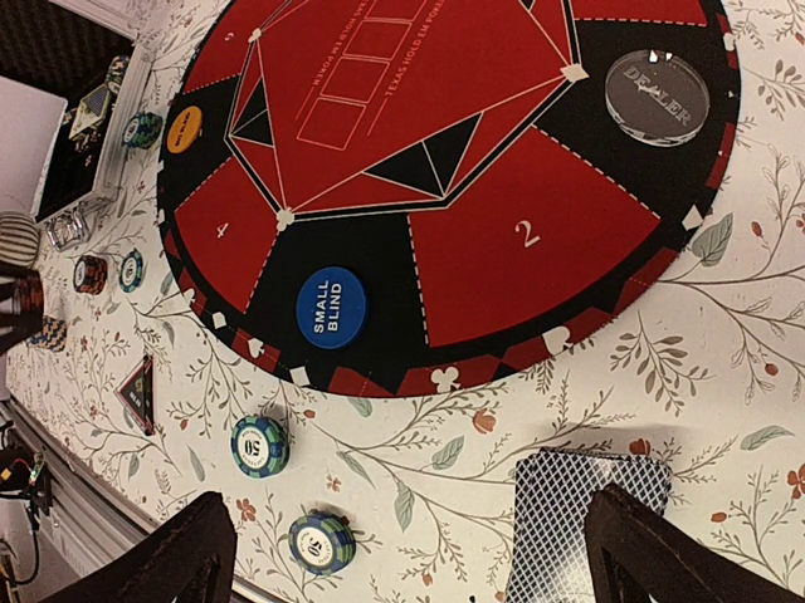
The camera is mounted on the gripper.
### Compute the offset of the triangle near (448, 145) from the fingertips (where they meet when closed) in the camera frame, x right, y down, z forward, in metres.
[0.024, -0.142, 0.143]

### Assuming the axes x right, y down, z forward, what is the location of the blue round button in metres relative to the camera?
[-0.043, 0.001, 0.247]

